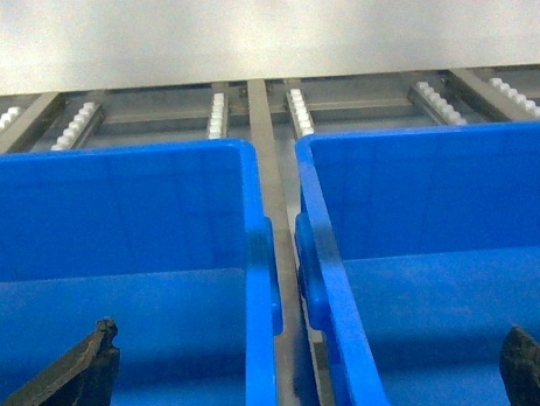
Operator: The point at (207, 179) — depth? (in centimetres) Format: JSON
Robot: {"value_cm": 46.5}
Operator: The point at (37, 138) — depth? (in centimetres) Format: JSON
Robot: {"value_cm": 91.8}
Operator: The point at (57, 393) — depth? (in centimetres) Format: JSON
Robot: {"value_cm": 7.4}
